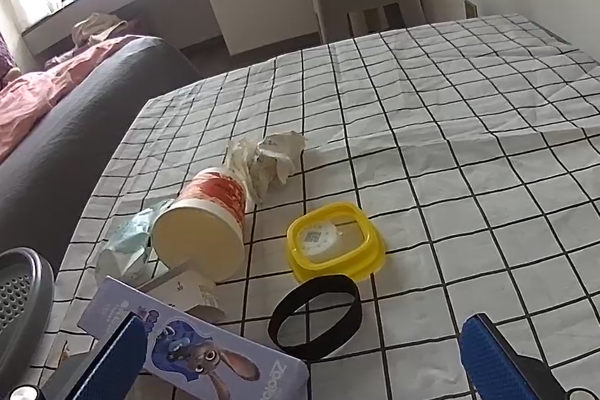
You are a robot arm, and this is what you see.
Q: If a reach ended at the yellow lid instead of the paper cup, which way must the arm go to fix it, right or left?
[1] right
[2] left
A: 2
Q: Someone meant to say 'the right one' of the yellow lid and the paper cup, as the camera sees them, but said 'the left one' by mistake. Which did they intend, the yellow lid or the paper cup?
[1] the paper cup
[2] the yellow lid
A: 2
